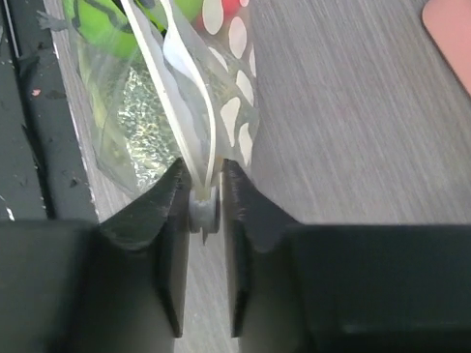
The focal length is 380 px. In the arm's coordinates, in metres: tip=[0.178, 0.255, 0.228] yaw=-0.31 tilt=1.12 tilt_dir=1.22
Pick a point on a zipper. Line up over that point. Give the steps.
Zipper: pixel (139, 37)
Where the gripper would land: (206, 169)
Error right in the image ~ -0.025 m
Error up in the image ~ 0.041 m
Image right, in the arm's axes = (cos(yaw), sin(yaw)) = (cos(-0.31), sin(-0.31)) = (0.952, -0.305)
Image up, in the arm's axes = (-sin(yaw), cos(yaw)) = (0.305, 0.952)
Move = error right * image right + error up * image up = -0.025 * (0.952, -0.305) + 0.041 * (0.305, 0.952) = (-0.011, 0.047) m
New position = tip + move = (0.178, 0.255) + (-0.011, 0.047) = (0.167, 0.302) m
Length of the move = sqrt((-0.011)**2 + 0.047**2) = 0.048 m
Lined up before moving (within 0.02 m)? 0.048 >= 0.02, so no
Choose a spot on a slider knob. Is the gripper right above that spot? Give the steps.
Slider knob: pixel (205, 216)
Where the gripper would land: (206, 169)
Error right in the image ~ -0.001 m
Error up in the image ~ -0.018 m
Image right, in the arm's axes = (cos(yaw), sin(yaw)) = (cos(-0.31), sin(-0.31)) = (0.952, -0.305)
Image up, in the arm's axes = (-sin(yaw), cos(yaw)) = (0.305, 0.952)
Move = error right * image right + error up * image up = -0.001 * (0.952, -0.305) + (-0.018) * (0.305, 0.952) = (-0.006, -0.017) m
New position = tip + move = (0.178, 0.255) + (-0.006, -0.017) = (0.172, 0.238) m
Length of the move = sqrt((-0.006)**2 + (-0.017)**2) = 0.018 m
Lined up (within 0.02 m)? 0.018 < 0.02, so yes
